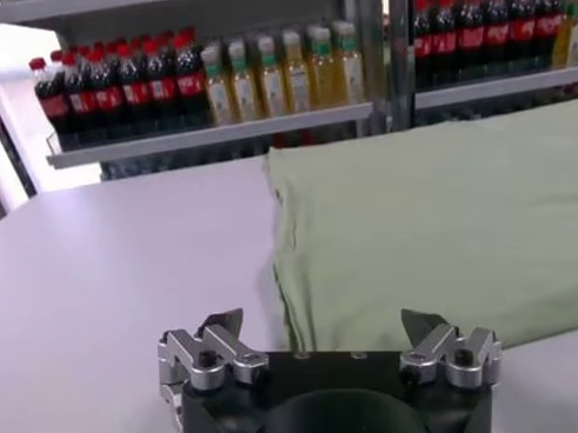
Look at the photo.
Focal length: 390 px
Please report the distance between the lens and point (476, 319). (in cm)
Approximately 24.1 centimetres.

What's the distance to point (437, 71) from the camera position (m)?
Depth: 1.059 metres.

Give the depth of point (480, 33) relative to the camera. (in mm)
About 1018 millimetres from the camera.

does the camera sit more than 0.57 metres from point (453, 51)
Yes

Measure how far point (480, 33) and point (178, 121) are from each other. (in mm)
843 millimetres

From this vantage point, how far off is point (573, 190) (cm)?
Looks like 36.1 centimetres.

